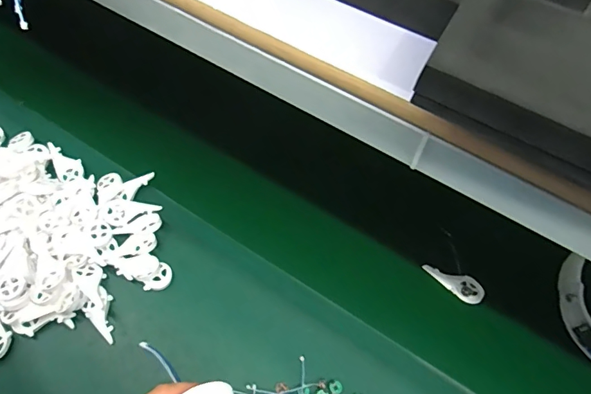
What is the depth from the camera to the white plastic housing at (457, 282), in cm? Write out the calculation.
Edge pixels: (425, 264), (477, 304)
Physical size across the line of sight ~ 10.7 cm
Size in the image = sqrt((477 - 425)**2 + (304 - 264)**2) = 66 px
Focal length ~ 430 px
Depth = focal length * physical size / size in the image = 430 * 10.7 / 66 = 69.7 cm
